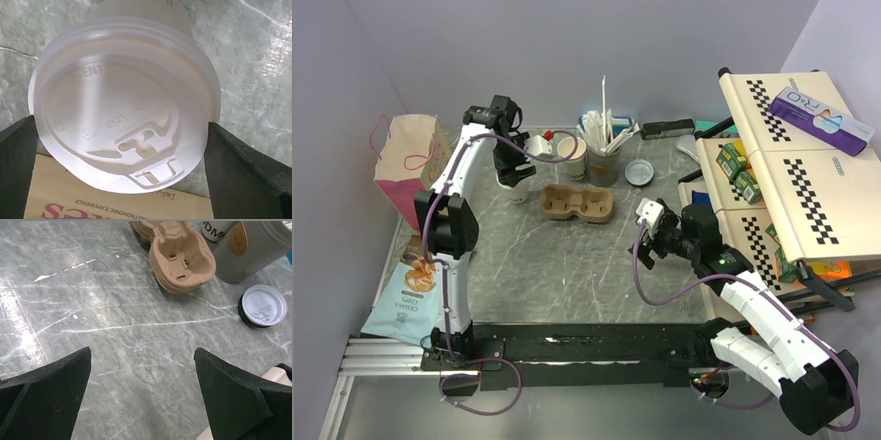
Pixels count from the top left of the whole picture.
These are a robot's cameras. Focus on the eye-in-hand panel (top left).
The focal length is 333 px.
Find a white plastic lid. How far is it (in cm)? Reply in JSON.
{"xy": [139, 25], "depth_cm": 12.7}
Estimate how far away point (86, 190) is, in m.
0.344
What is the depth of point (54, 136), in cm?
15.0
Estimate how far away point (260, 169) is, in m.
0.090
